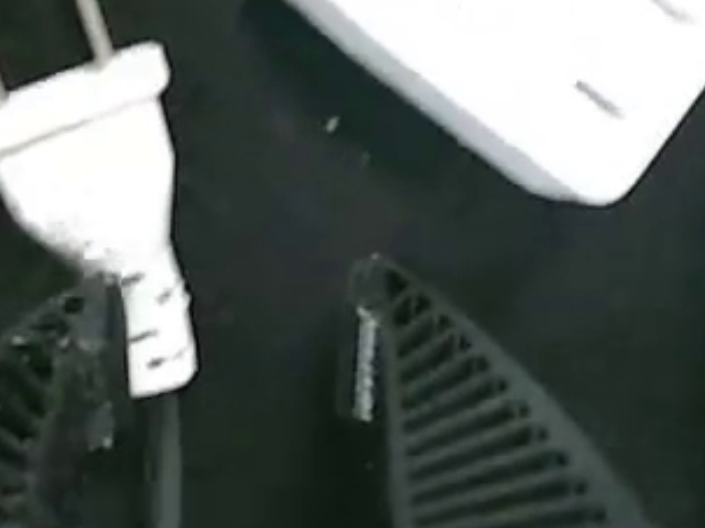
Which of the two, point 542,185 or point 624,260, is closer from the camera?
point 542,185

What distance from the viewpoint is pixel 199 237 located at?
0.13m

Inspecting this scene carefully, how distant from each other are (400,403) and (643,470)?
0.06 m

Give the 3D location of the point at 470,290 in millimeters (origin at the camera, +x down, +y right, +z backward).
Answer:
(3, 15, -138)

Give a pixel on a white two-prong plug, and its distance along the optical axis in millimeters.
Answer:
(73, 124), 114 millimeters

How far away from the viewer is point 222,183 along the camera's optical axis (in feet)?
0.42

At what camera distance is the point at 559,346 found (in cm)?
14.3

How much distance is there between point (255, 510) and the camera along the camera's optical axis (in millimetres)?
139

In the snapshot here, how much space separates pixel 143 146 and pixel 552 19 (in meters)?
0.05

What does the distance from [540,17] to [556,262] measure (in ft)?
0.13

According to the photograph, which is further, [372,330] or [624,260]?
[624,260]

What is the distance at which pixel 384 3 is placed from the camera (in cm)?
11.0

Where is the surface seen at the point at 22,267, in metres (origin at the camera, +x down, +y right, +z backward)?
(0.001, -0.039, -0.124)

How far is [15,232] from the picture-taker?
0.12m

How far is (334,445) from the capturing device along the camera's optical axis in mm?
139

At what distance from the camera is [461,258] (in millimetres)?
137

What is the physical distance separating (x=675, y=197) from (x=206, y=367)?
0.06 m
